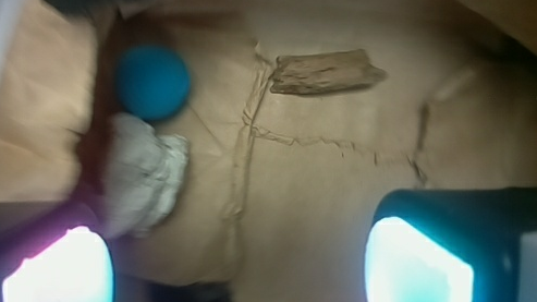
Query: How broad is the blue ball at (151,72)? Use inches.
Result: 1.5 in
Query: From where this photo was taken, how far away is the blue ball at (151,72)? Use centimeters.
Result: 19.3 cm
